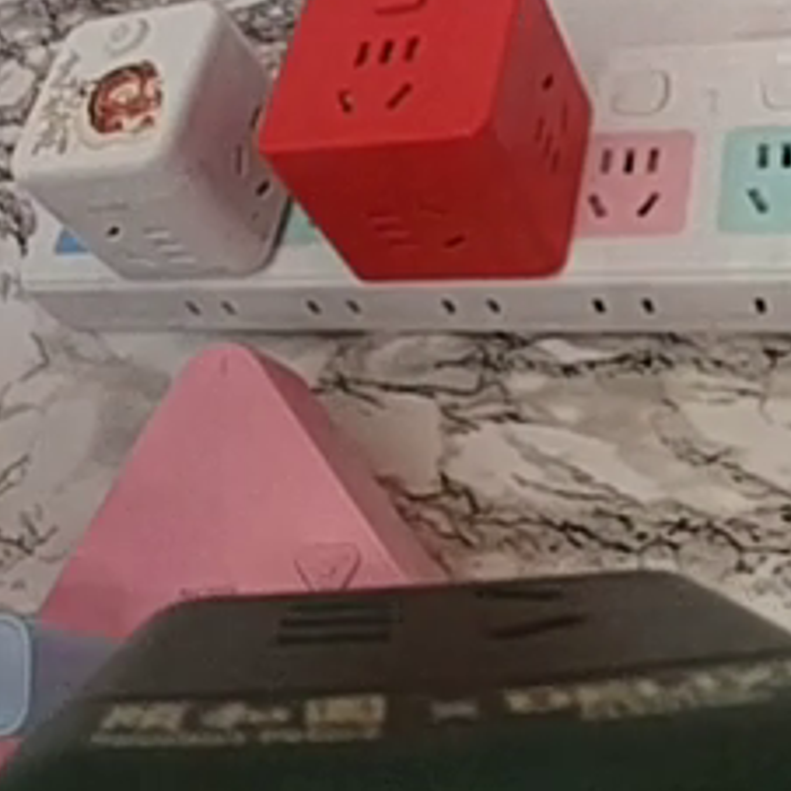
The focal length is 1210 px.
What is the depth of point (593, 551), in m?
0.294
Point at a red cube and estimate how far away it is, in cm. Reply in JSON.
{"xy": [425, 124], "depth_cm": 26.1}
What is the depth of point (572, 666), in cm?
7.0
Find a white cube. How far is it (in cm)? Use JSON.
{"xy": [138, 148], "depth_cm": 29.4}
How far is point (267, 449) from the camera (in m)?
0.288
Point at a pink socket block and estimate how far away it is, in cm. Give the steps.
Position in the image: (635, 183)
Endpoints: (582, 183), (691, 183)
Span in pixels = 691 - 582 = 109 px
Real span ≈ 2.8 cm
Distance = focal length * real span / span in pixels = 1210 * 2.8 / 109 = 31.1 cm
